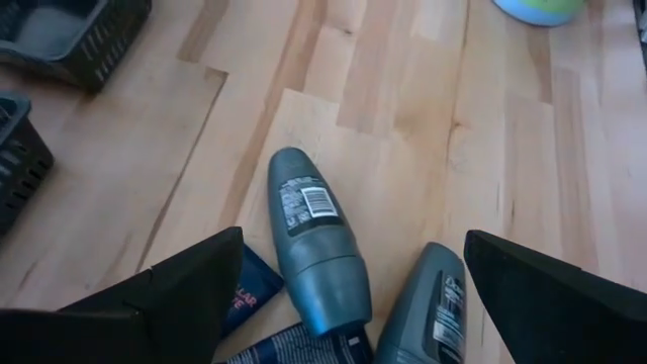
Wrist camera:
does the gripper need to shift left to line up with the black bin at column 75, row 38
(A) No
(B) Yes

(B)

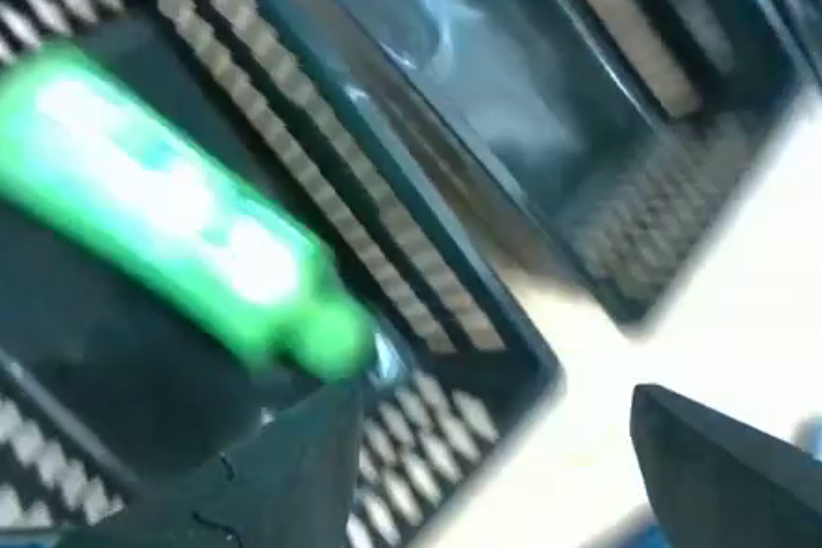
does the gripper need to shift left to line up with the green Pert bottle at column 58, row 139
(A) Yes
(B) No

(A)

